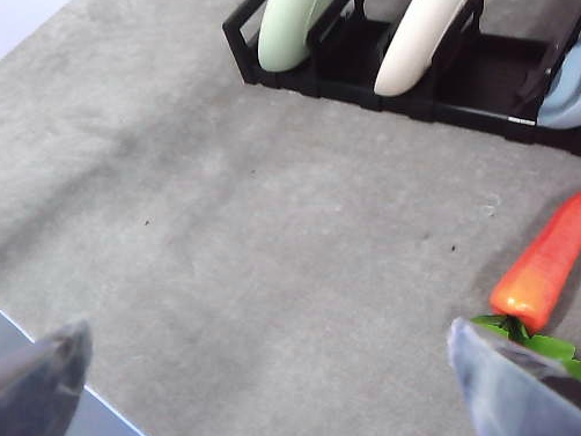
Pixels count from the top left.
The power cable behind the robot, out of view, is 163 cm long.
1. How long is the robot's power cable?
163 cm
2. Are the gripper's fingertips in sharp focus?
No, they are blurry.
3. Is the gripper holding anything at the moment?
No, there is nothing between its fingers.
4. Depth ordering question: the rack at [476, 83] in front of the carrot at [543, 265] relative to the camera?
No
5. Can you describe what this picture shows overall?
A grey, cloth-like surface fills most of the view, with a black rack at the top holding pale green, cream and light blue dish-like items. On the right lies an orange-red carrot, probably a toy, with green leaves at its end. Two blurry gripper fingers poke in at the bottom corners.
